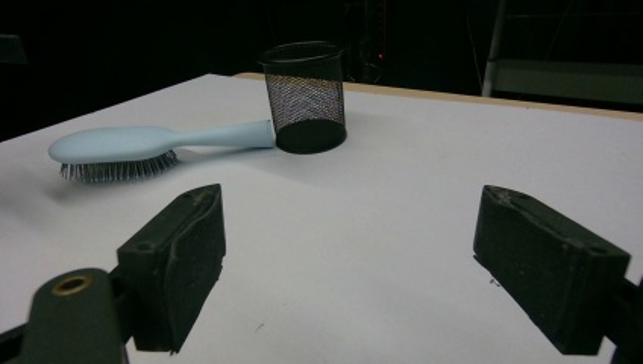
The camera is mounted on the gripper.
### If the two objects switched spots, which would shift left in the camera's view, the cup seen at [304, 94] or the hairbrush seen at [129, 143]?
the cup

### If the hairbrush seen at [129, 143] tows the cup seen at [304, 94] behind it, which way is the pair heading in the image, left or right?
left

